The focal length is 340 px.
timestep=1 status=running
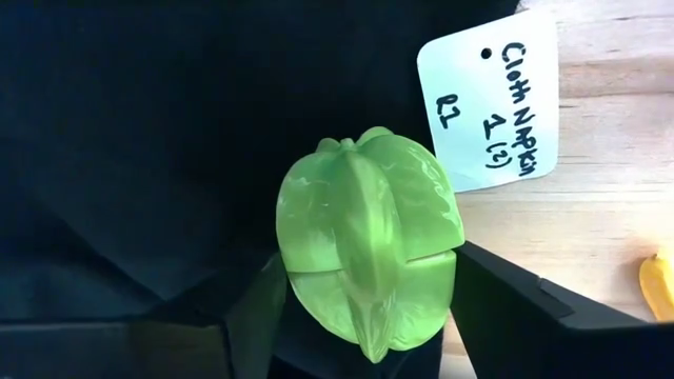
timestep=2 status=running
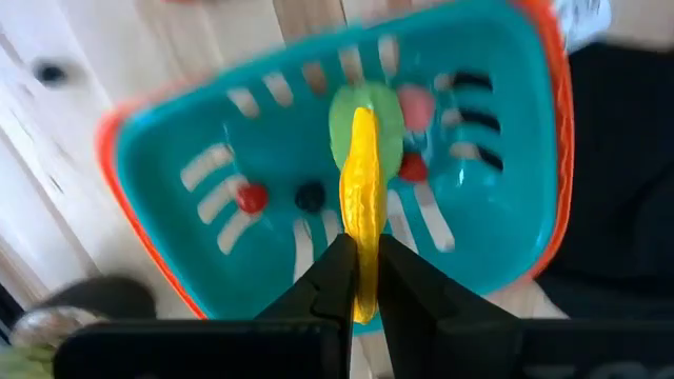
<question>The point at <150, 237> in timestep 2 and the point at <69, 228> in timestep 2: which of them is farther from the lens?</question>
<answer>the point at <69, 228> in timestep 2</answer>
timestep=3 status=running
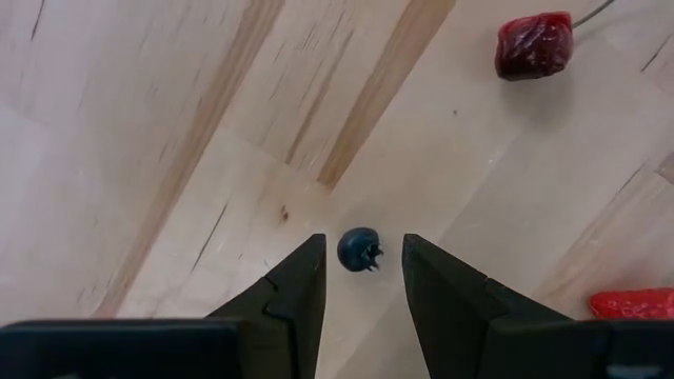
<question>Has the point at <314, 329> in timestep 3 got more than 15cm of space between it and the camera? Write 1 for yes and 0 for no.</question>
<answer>0</answer>
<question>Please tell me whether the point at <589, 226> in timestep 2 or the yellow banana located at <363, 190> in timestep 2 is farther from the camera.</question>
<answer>the point at <589, 226> in timestep 2</answer>
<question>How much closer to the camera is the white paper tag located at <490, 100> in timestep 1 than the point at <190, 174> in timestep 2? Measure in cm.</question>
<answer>14.9cm</answer>
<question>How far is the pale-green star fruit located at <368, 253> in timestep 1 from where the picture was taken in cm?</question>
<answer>8.4cm</answer>
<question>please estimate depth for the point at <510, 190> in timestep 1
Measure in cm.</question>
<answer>11.6cm</answer>
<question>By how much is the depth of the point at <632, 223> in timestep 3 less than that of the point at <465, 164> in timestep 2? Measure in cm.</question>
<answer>13.5cm</answer>
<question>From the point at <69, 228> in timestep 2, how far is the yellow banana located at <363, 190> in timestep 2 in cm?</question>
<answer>30.6cm</answer>
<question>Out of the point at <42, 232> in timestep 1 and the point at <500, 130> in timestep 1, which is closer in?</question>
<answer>the point at <500, 130> in timestep 1</answer>
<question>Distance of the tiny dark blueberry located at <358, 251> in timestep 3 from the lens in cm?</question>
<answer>11.5cm</answer>
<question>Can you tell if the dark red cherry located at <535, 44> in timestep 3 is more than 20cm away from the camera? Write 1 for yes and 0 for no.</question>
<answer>0</answer>
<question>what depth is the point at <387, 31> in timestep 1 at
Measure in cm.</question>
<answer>9.3cm</answer>
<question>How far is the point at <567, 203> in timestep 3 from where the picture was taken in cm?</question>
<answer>12.4cm</answer>
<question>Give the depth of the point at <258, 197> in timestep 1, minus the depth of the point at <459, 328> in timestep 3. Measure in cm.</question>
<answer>5.0cm</answer>
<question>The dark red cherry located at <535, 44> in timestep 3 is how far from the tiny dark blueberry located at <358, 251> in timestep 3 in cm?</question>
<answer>8.0cm</answer>
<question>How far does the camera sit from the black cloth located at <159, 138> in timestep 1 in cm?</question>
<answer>10.8cm</answer>
